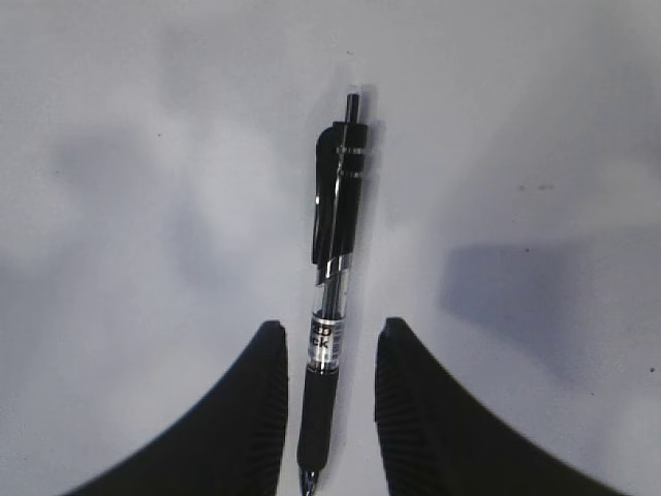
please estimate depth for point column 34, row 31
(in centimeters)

18.5 cm

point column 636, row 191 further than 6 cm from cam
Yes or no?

Yes

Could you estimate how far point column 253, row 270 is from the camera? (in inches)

7.3 in

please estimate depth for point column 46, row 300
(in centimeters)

20.5 cm

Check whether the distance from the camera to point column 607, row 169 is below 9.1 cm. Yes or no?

No

